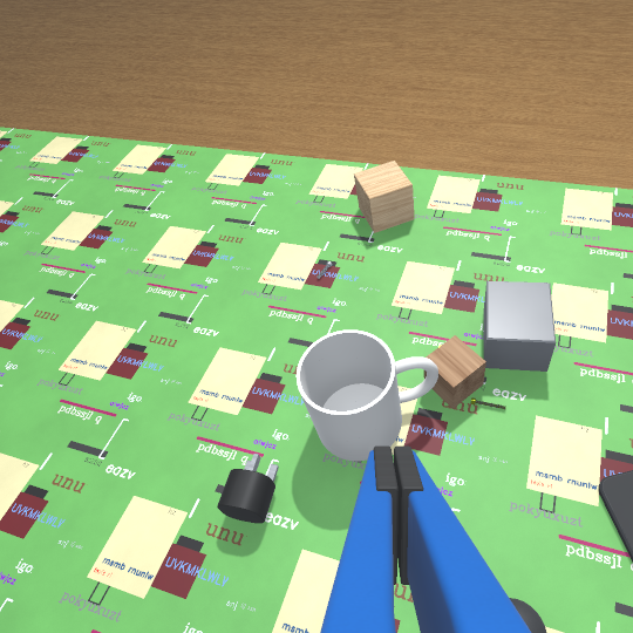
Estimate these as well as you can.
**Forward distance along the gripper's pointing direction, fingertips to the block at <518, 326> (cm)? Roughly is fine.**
About 29 cm

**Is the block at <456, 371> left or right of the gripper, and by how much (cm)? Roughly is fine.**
7 cm to the right

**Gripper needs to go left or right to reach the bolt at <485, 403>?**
Right

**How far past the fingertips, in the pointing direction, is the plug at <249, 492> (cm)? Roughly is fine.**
About 23 cm

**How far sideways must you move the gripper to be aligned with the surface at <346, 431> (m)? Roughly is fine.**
0.02 m to the left

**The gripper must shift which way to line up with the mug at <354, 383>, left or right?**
Left

